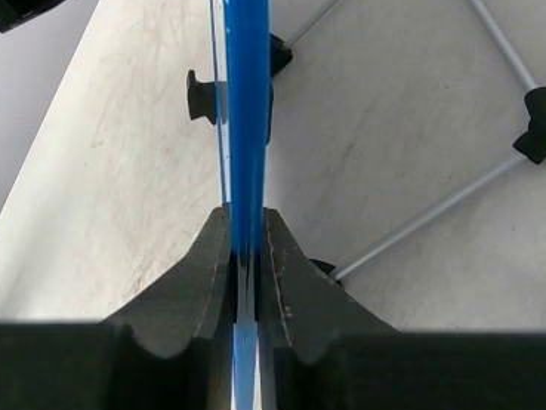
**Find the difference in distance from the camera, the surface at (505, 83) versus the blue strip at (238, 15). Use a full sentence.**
Behind the blue strip at (238, 15), at a greater camera distance, sits the surface at (505, 83), by 13.3 cm.

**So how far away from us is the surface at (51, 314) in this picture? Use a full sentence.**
Seen from the camera, the surface at (51, 314) lies at a depth of 50.9 cm.

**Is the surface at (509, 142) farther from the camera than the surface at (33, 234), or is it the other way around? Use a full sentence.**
From the camera's viewpoint, the farther of the surface at (509, 142) and the surface at (33, 234) is the surface at (33, 234).

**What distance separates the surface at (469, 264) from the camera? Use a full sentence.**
Looking through the camera, the surface at (469, 264) is about 20.3 cm away.

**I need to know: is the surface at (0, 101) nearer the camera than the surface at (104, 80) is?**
no

